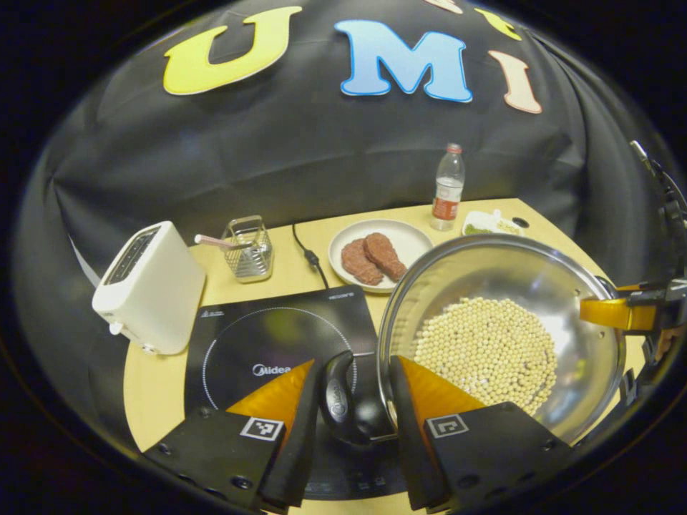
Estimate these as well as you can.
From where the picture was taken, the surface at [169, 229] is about 33.9 centimetres away.
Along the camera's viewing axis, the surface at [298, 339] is 27.0 centimetres out.
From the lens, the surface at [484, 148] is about 48.6 centimetres away.
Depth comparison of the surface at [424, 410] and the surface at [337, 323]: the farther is the surface at [337, 323].
